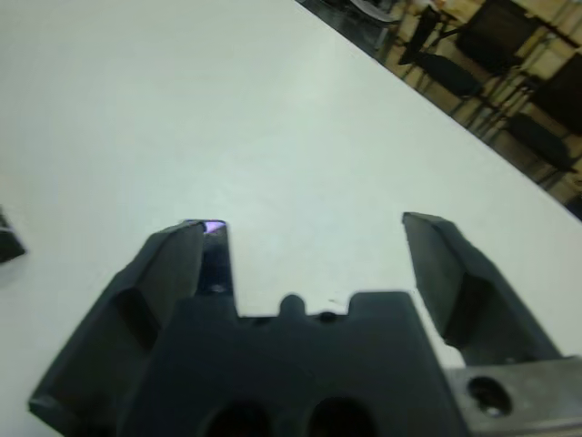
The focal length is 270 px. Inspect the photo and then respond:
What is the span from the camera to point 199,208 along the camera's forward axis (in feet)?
0.61

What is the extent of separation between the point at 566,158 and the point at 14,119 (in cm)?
236.9

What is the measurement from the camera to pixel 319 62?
39.4 centimetres

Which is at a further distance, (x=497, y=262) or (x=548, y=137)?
(x=548, y=137)

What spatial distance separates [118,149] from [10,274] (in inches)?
4.04

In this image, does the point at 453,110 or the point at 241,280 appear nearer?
the point at 241,280

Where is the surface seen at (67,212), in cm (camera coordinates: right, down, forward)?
(-13.5, -1.2, 15.5)

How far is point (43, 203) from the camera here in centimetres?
15.3

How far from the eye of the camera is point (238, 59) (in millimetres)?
321

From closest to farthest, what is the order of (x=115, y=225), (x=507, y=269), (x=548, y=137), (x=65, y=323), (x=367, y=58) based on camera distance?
(x=65, y=323)
(x=115, y=225)
(x=507, y=269)
(x=367, y=58)
(x=548, y=137)

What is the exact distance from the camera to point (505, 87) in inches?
77.04

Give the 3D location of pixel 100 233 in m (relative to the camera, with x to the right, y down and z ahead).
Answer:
(-0.115, 0.000, 0.155)

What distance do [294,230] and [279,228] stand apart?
0.01 metres

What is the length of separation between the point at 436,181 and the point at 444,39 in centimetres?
252.7

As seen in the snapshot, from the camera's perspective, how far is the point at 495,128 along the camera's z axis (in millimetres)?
2047

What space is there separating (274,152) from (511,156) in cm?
246.4

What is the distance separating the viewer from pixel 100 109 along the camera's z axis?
207 mm

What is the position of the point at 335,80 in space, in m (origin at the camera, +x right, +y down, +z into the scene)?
(0.049, -0.214, 0.377)

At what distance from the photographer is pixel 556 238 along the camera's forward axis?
0.33 meters

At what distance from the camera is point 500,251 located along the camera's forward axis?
272 mm

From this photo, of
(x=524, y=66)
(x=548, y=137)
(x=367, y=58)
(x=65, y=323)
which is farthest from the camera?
(x=524, y=66)

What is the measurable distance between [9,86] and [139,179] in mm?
130

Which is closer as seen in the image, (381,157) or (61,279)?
(61,279)
